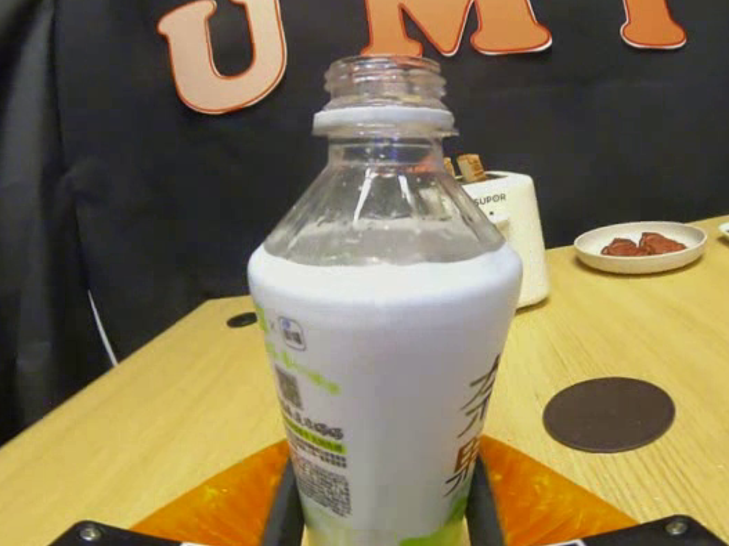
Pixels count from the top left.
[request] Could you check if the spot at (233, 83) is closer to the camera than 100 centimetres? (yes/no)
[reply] yes
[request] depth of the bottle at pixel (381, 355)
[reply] approximately 8.1 centimetres
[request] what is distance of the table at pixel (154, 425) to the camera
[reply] approximately 39.4 centimetres
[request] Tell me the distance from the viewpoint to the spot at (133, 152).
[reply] approximately 78.3 centimetres
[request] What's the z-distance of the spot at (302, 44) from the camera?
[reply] approximately 67.6 centimetres
